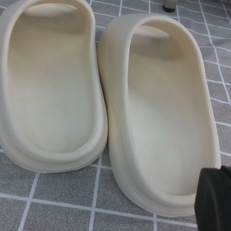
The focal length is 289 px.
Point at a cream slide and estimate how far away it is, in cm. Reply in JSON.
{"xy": [164, 116], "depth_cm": 27.7}
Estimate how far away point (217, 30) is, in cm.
46.6
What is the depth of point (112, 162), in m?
0.24
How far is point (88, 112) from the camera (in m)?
0.25
